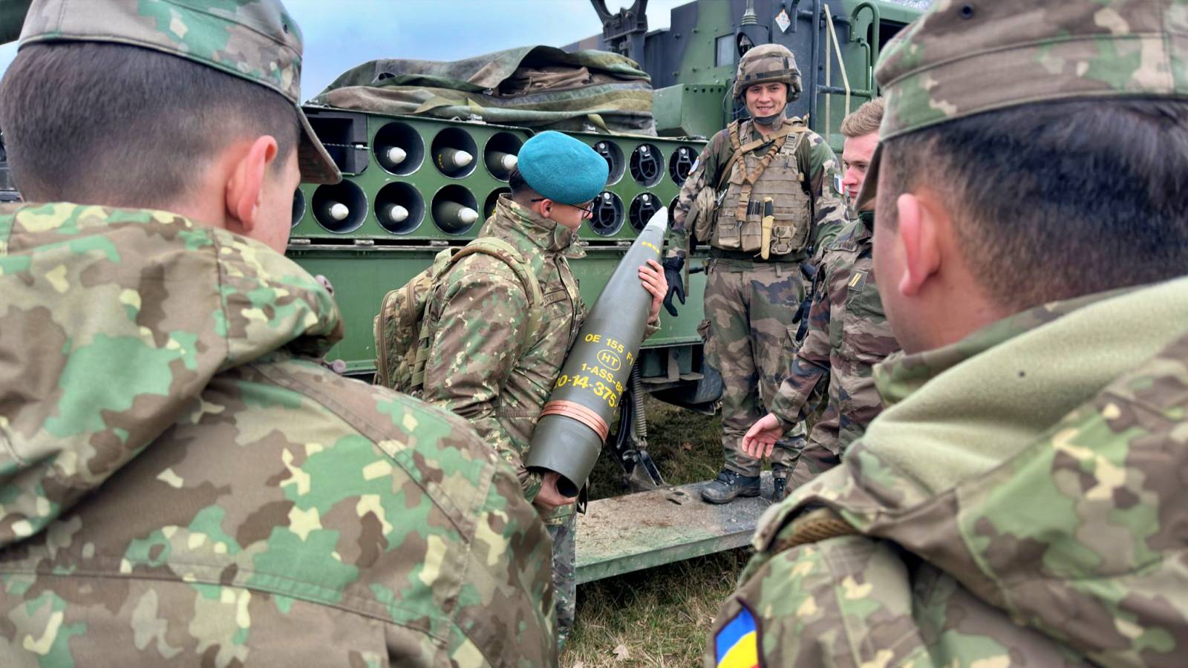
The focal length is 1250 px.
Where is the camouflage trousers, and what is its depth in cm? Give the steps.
Position in the image: (754, 349)
Edge pixels: (751, 262), (756, 473)
Span in pixels = √((756 − 751)² + (473 − 262)²) = 211 px
Physical span ≈ 82.9 cm
Distance from the camera = focal length × physical span / span in pixels = 1250 × 82.9 / 211 = 491.1 cm
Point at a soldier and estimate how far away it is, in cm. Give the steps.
Position in the image: (500, 327)
Edge pixels: (540, 134), (561, 644)
Span in pixels = √((561 − 540)² + (644 − 134)²) = 510 px
Physical span ≈ 139.8 cm
Distance from the camera = focal length × physical span / span in pixels = 1250 × 139.8 / 510 = 342.6 cm
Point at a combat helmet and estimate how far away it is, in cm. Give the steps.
Position in the image: (768, 69)
Edge pixels: (739, 69), (800, 70)
Span in pixels = √((800 − 739)² + (70 − 69)²) = 61 px
Physical span ≈ 23.4 cm
Distance from the camera = focal length × physical span / span in pixels = 1250 × 23.4 / 61 = 479.5 cm
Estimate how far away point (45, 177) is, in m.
2.132
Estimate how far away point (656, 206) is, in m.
5.072
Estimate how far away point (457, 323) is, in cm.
320.5
